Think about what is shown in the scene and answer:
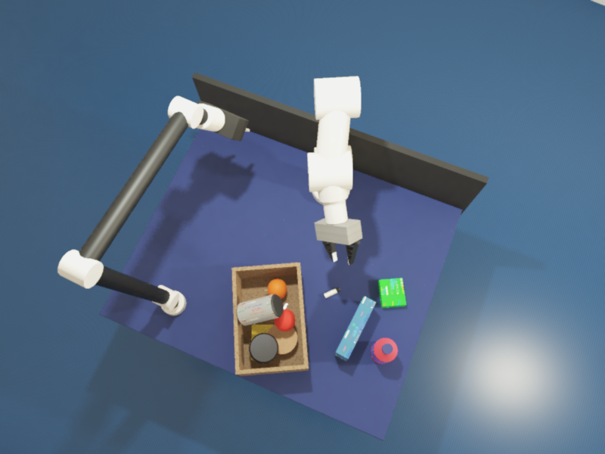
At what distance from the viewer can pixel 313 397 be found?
146.8 cm

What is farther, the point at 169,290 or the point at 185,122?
the point at 169,290

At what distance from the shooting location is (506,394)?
2093 mm

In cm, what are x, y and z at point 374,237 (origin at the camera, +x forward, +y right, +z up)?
(161.8, 23.2, -3.5)

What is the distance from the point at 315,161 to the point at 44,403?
1.69 metres

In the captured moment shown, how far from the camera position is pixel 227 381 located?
83.79 inches

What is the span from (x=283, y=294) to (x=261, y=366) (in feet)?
0.73

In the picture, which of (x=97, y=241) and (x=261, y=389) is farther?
(x=261, y=389)

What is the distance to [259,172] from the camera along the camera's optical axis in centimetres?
169.8

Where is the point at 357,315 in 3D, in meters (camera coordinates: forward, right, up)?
(1.449, 0.158, -0.256)

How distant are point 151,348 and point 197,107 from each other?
1382 millimetres

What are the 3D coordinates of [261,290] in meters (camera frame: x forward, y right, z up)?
(1.567, -0.128, -0.199)

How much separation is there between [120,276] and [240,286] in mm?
496

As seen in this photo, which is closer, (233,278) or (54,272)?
(233,278)

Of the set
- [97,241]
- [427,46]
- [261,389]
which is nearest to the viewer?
[97,241]

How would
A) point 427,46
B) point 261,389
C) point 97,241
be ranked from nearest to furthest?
point 97,241, point 261,389, point 427,46

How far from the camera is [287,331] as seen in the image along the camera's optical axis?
4.877 ft

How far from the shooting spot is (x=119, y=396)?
2116mm

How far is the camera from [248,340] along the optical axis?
1.52 metres

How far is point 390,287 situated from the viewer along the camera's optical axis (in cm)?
153.9

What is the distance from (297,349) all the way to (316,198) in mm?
481

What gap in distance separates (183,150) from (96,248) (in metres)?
1.58

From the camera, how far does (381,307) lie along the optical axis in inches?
60.80
